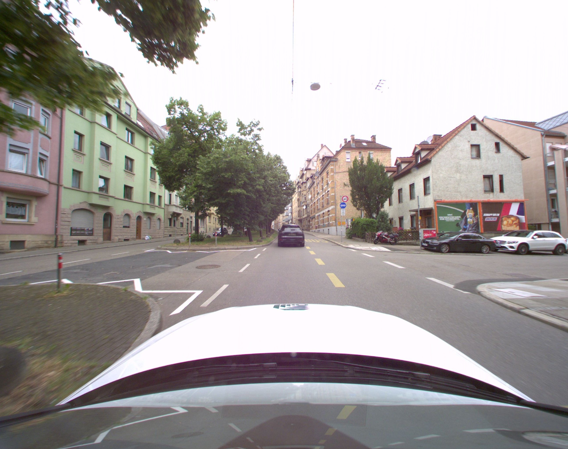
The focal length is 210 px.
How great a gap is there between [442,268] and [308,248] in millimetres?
7590

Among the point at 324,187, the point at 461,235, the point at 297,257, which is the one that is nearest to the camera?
the point at 297,257

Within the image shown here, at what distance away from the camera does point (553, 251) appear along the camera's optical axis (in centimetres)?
1432

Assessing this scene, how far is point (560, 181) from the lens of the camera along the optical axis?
63.7ft

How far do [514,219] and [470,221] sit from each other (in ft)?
12.3

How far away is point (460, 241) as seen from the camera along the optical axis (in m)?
13.8

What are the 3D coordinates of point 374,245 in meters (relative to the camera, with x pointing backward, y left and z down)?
(-16.36, -6.68, 1.66)

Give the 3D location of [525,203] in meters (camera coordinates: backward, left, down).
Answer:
(-18.13, -20.24, -1.69)

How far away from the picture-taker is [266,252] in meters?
12.1

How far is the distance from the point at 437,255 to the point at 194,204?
53.6ft

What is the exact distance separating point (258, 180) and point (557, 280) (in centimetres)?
1518

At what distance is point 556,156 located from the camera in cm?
1970

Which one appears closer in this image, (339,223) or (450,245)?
(450,245)

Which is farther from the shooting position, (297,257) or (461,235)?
(461,235)

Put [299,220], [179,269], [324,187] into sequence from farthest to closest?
[299,220] > [324,187] > [179,269]

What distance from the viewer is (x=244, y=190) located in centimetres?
1704

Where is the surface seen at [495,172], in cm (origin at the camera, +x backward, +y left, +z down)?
(-1836, -1790, -433)

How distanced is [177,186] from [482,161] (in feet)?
86.4

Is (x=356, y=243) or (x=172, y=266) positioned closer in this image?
(x=172, y=266)

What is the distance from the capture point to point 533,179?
21.4m

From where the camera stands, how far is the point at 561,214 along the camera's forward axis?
1941 cm

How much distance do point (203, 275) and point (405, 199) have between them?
22465 millimetres

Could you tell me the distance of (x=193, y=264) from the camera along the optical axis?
842 centimetres
